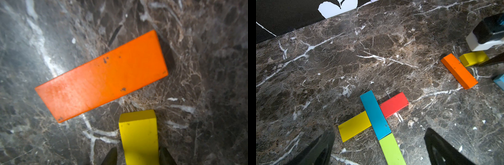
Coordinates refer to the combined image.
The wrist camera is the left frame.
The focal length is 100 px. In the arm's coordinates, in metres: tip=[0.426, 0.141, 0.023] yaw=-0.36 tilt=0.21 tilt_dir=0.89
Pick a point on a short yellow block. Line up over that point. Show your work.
Short yellow block: at (139, 142)
Where the gripper would land: (136, 152)
Gap right in the picture ≈ 0.001 m
Gap up in the picture ≈ 0.017 m
Picture right, in the arm's axes = (cos(yaw), sin(yaw)) = (cos(-0.36), sin(-0.36)) = (0.936, -0.352)
Picture up, in the arm's axes = (-sin(yaw), cos(yaw)) = (0.352, 0.936)
Move = gap right × picture right + gap up × picture up = 0.001 × (0.936, -0.352) + 0.017 × (0.352, 0.936) = (0.007, 0.016) m
Goal = tip + move = (0.426, 0.141) + (0.007, 0.016) = (0.433, 0.157) m
Length of the move = √(0.007² + 0.016²) = 0.017 m
Lined up to begin with (within 0.02 m)? 0.017 < 0.02, so yes
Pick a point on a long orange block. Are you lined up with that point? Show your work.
Long orange block: at (102, 75)
Where the gripper would land: (136, 152)
Gap right in the picture ≈ -0.024 m
Gap up in the picture ≈ 0.067 m
Picture right, in the arm's axes = (cos(yaw), sin(yaw)) = (cos(-0.36), sin(-0.36)) = (0.936, -0.352)
Picture up, in the arm's axes = (-sin(yaw), cos(yaw)) = (0.352, 0.936)
Move = gap right × picture right + gap up × picture up = -0.024 × (0.936, -0.352) + 0.067 × (0.352, 0.936) = (0.001, 0.071) m
Goal = tip + move = (0.426, 0.141) + (0.001, 0.071) = (0.427, 0.212) m
Length of the move = √(0.001² + 0.071²) = 0.071 m
Lined up (within 0.02 m)? 0.071 ≥ 0.02, so no
